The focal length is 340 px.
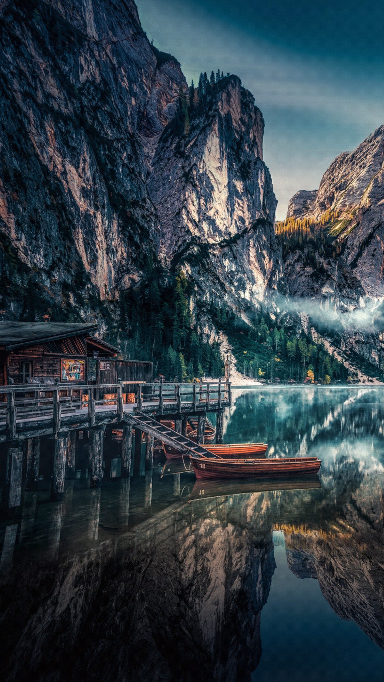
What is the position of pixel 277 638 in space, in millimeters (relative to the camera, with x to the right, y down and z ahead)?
(2354, 8250, 9469)

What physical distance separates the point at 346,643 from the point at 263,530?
586 cm

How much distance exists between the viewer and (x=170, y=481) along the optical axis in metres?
21.5

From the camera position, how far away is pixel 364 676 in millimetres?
8180

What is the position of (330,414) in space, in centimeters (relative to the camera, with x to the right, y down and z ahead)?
(2464, 1301, 6075)

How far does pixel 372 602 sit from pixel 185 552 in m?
6.30

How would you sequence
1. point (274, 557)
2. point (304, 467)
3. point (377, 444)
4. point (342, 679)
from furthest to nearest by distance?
point (377, 444) > point (304, 467) > point (274, 557) > point (342, 679)

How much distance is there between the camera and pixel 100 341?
2719cm

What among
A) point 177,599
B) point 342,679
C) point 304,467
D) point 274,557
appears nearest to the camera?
point 342,679

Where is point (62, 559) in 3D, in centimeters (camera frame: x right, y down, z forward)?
(-450, 763, 1193)

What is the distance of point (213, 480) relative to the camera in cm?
2114

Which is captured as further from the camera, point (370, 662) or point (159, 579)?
point (159, 579)

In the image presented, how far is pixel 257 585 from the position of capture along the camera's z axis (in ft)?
38.1

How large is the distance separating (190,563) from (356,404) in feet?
252

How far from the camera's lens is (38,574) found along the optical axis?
1108cm

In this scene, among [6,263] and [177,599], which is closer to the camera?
[177,599]

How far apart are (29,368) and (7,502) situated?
908cm

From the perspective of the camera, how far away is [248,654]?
8.93m

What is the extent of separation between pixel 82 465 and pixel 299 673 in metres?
19.2

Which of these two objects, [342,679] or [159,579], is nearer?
[342,679]

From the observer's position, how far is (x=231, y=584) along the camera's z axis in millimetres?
11336

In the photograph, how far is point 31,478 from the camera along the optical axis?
754 inches

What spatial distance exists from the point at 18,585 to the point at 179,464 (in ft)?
51.1
